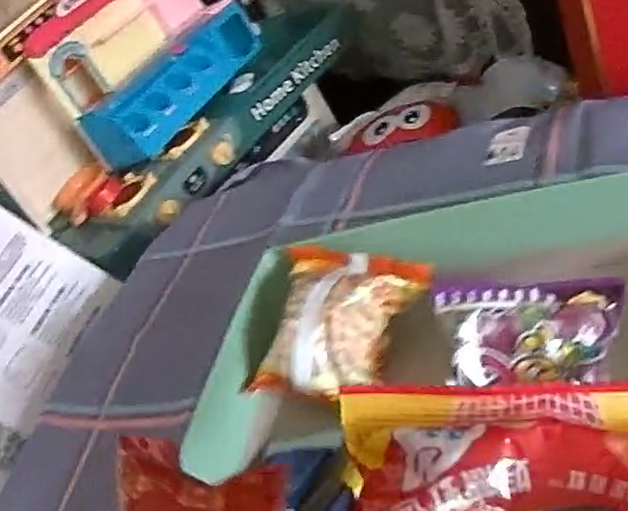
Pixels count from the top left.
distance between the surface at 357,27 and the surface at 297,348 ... 0.839 meters
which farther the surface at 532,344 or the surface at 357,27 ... the surface at 357,27
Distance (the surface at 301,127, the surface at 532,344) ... 0.793 meters
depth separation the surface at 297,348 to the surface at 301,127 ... 0.698 meters
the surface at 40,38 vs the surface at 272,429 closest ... the surface at 272,429
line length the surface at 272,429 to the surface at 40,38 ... 0.719 meters
